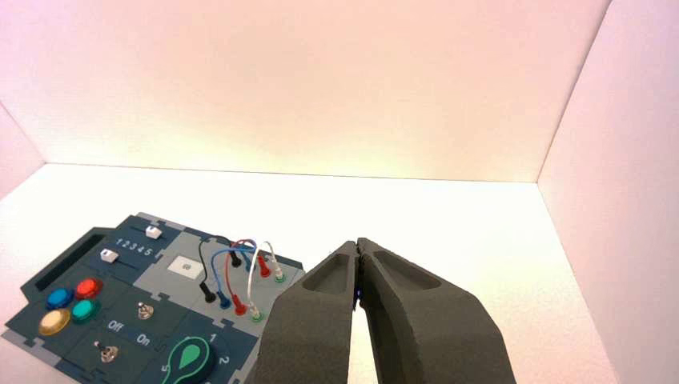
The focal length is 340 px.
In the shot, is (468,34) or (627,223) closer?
(627,223)

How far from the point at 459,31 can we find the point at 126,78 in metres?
0.594

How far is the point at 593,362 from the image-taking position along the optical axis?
1.371ft

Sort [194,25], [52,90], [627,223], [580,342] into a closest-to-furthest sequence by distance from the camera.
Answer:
[627,223] → [580,342] → [194,25] → [52,90]

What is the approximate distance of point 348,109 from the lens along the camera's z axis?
608 millimetres

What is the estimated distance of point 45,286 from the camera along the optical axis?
47.0 cm

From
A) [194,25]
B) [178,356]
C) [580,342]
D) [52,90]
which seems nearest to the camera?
[178,356]

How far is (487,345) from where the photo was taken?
0.230 feet

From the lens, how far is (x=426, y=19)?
1.621 ft

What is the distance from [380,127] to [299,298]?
56.5 cm

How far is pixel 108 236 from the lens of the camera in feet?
1.695

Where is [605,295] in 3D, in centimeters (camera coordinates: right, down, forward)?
(34.5, 13.6, 43.4)

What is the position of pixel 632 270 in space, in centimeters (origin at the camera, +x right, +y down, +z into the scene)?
(34.1, 9.4, 39.1)

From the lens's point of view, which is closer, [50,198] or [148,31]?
[148,31]

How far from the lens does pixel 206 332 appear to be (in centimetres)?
39.6

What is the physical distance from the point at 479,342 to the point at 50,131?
0.975m

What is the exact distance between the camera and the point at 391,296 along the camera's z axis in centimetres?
8.8

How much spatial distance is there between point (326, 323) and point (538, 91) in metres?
0.596

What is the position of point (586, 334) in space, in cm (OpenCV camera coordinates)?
(32.7, 19.0, 44.3)

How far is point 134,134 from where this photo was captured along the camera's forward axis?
0.721 m

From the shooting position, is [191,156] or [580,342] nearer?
[580,342]

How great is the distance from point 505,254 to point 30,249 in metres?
0.843
